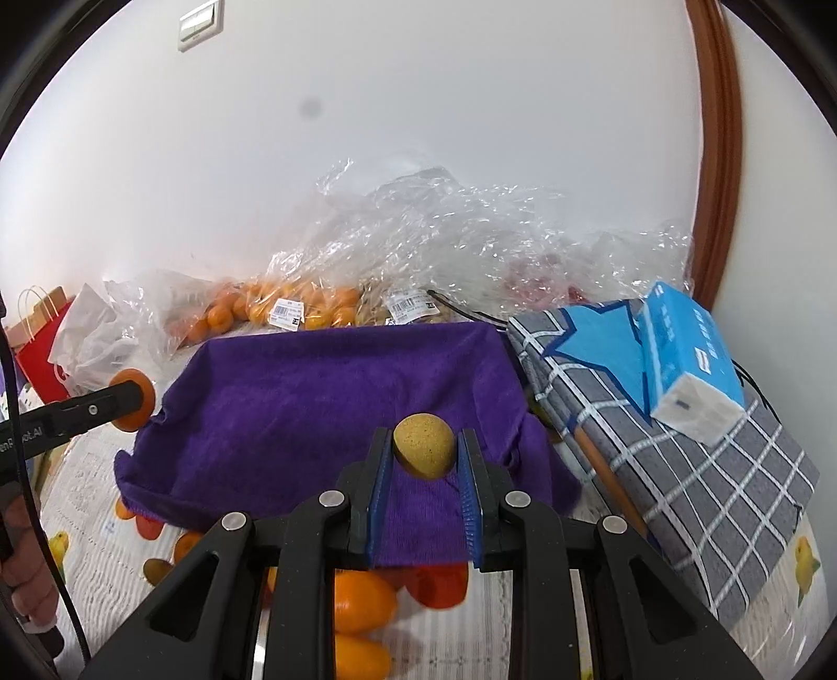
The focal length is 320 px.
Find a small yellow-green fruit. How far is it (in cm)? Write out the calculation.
Position in the image: (422, 438)
Edges: (424, 413), (424, 479)
Span in the image = 479 − 413 = 66 px
Actual span ≈ 2.4 cm
Distance = focal length × actual span ÷ span in the image = 320 × 2.4 ÷ 66 = 11.6 cm
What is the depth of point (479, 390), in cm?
26.9
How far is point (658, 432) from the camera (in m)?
0.200
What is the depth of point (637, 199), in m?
0.368
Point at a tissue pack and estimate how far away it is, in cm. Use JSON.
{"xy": [696, 393], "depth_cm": 18.0}
